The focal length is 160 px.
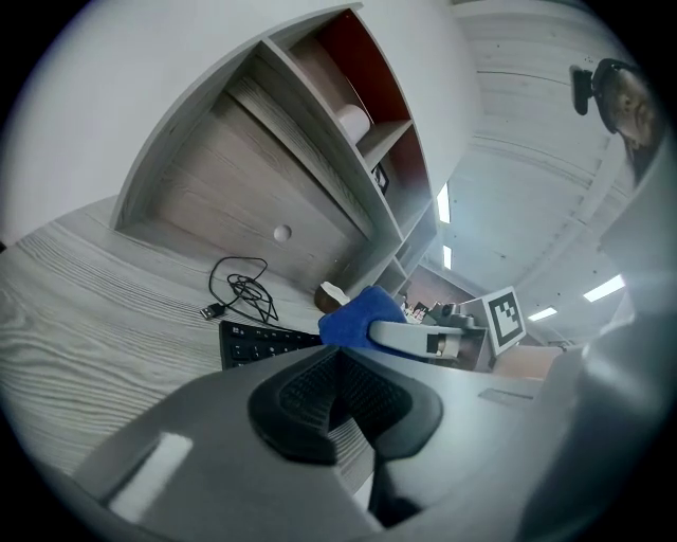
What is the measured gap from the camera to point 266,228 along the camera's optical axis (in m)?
0.383

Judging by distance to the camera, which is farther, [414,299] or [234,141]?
[414,299]

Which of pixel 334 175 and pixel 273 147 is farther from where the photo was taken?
pixel 334 175

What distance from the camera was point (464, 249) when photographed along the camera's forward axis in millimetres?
3206

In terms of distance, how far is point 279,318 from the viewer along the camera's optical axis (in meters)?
0.268

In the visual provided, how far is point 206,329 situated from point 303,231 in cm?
36.2

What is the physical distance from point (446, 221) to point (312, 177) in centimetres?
281.6

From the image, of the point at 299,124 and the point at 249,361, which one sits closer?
the point at 249,361

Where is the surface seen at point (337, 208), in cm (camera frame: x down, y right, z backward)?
(-19.3, 0.2, -47.9)

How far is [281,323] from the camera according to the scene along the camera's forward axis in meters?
0.257

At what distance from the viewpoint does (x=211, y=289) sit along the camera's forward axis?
0.643ft

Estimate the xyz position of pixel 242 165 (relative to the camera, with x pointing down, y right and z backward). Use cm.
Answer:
(-22.3, -20.2, -27.6)

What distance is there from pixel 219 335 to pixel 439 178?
1.159 metres

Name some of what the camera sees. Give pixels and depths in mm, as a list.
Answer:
- keyboard [260,342]: 150 mm
- cloth [360,317]: 187 mm

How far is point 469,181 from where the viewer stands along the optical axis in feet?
5.926

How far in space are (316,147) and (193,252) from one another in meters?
0.350

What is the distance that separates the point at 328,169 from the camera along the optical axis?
37.5 cm

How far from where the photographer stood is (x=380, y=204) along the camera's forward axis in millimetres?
406
